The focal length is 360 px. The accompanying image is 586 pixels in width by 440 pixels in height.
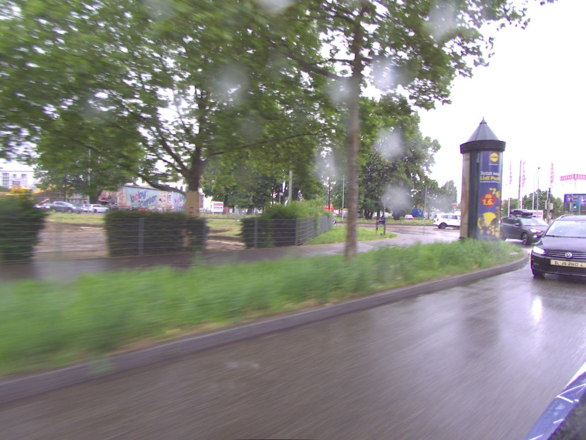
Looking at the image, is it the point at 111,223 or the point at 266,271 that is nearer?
the point at 266,271

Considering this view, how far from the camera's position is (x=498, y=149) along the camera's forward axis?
14.8 m

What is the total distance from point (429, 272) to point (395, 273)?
0.79 m

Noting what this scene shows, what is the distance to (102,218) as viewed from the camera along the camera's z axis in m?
12.3

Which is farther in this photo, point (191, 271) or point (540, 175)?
point (540, 175)

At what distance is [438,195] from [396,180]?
68.9 feet

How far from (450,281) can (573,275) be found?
3.24 metres

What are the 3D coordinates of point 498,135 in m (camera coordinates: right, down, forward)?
(8.16, -3.26, 14.83)

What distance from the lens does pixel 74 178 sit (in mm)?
75210

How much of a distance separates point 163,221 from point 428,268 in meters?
9.12

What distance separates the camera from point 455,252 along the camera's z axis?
34.2ft

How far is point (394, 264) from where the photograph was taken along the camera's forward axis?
345 inches

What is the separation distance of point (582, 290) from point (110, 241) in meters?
13.2

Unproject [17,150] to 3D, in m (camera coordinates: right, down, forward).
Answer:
(-11.65, -2.81, 14.84)

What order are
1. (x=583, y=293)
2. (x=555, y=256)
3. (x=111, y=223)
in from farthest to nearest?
(x=111, y=223)
(x=555, y=256)
(x=583, y=293)

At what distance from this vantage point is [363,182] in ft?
219

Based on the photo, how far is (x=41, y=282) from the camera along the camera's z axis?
670 centimetres

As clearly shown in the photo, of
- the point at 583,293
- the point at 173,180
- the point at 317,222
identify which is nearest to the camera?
the point at 583,293

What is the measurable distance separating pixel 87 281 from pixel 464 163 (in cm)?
1460

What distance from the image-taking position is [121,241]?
1236cm

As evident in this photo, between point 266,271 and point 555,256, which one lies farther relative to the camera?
point 555,256

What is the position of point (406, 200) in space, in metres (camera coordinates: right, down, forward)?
(20.40, -3.39, 66.50)

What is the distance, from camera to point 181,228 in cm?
1369
